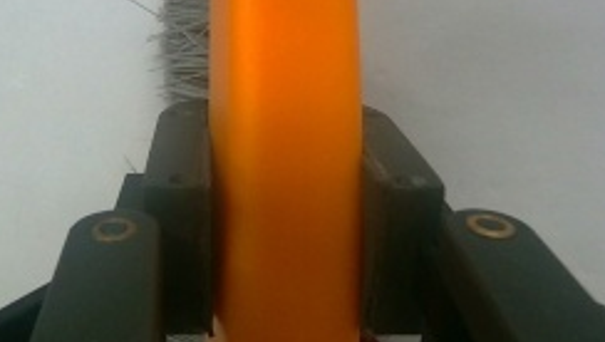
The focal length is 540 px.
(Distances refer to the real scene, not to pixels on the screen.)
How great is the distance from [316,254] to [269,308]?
0.035 feet

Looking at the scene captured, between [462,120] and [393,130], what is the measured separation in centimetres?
4.2

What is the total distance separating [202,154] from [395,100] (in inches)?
2.58

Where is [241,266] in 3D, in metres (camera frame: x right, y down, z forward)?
(-0.009, 0.014, 0.080)

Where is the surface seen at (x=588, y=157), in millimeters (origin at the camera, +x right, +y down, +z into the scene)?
(61, -3, 125)

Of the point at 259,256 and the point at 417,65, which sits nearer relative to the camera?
the point at 259,256

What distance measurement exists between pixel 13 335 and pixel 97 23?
0.375 feet

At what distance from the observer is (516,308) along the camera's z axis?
2.39 inches

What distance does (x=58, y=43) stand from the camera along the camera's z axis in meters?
0.15

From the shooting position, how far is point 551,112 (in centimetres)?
12.8

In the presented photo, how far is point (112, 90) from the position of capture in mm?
149

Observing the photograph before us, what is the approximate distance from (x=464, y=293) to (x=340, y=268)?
20mm

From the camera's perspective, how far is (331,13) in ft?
0.26

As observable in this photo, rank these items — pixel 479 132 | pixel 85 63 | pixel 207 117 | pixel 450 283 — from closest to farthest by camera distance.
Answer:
pixel 450 283, pixel 207 117, pixel 479 132, pixel 85 63

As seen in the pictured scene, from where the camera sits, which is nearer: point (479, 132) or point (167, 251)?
point (167, 251)

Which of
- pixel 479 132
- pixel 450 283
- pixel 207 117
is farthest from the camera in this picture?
pixel 479 132

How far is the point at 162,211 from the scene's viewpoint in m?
0.07

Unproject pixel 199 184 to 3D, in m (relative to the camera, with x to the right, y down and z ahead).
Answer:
(-0.014, 0.002, 0.074)

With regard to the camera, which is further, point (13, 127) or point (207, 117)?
point (13, 127)

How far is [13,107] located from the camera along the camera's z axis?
6.08 inches

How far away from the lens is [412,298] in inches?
3.26

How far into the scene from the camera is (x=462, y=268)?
0.07 meters

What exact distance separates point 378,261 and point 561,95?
0.07 meters
